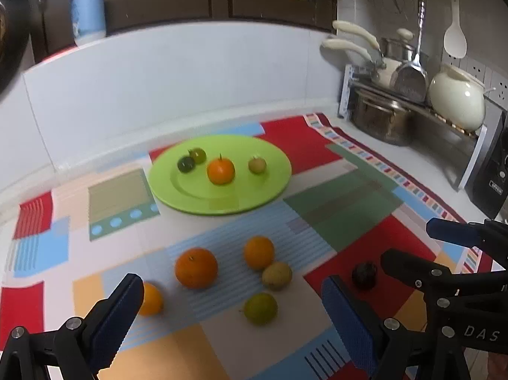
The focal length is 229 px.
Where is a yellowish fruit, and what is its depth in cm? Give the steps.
Position in the image: (276, 275)
Endpoints: (264, 286), (289, 267)
Span in the image = sqrt((289 - 264)^2 + (286 - 267)^2) = 31 px
True span ≈ 2.9 cm
Distance from the camera = focal length * true span / span in the image = 229 * 2.9 / 31 = 21.4 cm
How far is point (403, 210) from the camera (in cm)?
28.4
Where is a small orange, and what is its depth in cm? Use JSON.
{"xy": [150, 299], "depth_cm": 18.0}
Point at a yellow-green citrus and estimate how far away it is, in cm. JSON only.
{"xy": [260, 307], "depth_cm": 17.7}
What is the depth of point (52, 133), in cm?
28.7
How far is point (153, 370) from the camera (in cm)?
15.1
